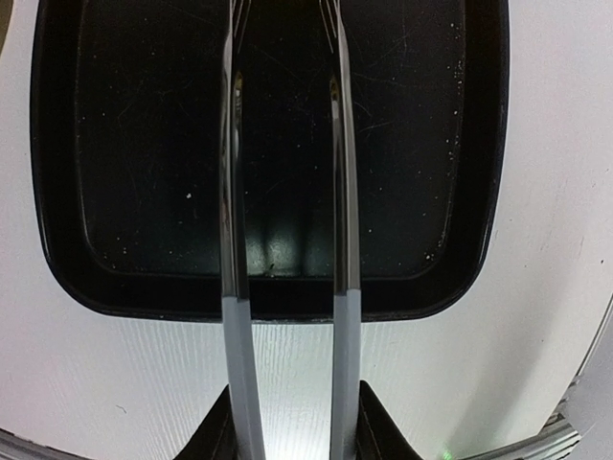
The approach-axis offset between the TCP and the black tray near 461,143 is 10.8 centimetres.
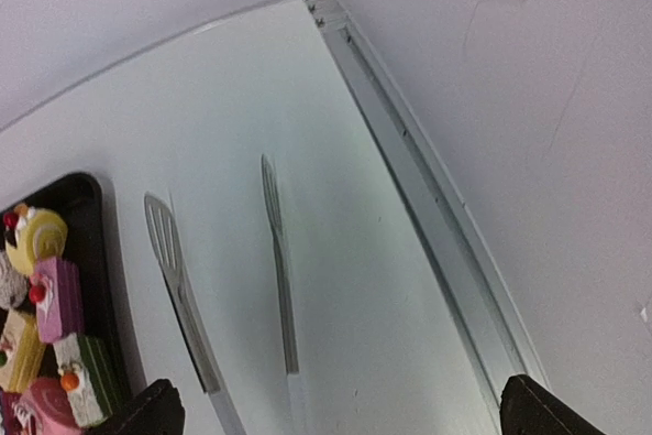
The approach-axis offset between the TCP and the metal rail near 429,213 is 19.6 centimetres.
